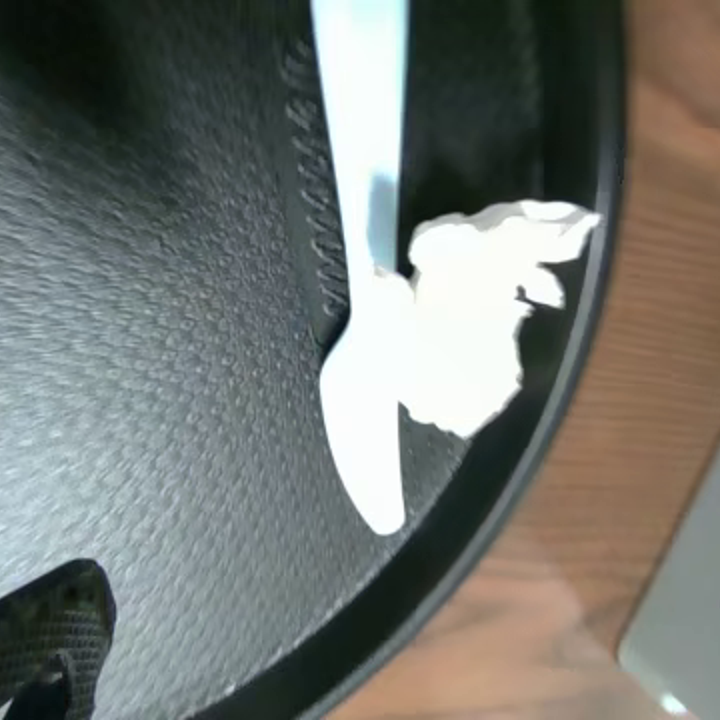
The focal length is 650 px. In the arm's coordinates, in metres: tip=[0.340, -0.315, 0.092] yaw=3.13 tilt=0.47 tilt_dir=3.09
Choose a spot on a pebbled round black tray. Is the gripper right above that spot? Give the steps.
Pebbled round black tray: at (63, 303)
Where the gripper would land: (254, 338)
Error right in the picture ≈ -0.042 m
Error up in the picture ≈ 0.017 m
Picture right, in the arm's axes = (cos(yaw), sin(yaw)) = (cos(3.13), sin(3.13)) = (-1.000, 0.012)
Picture up, in the arm's axes = (-sin(yaw), cos(yaw)) = (-0.012, -1.000)
Move = error right · picture right + error up · picture up = -0.042 · (-1.000, 0.012) + 0.017 · (-0.012, -1.000) = (0.042, -0.018) m
New position = tip + move = (0.340, -0.315) + (0.042, -0.018) = (0.382, -0.333) m
Length of the move = √(0.042² + (-0.018)²) = 0.046 m
Lined up (within 0.02 m)? 0.046 ≥ 0.02, so no
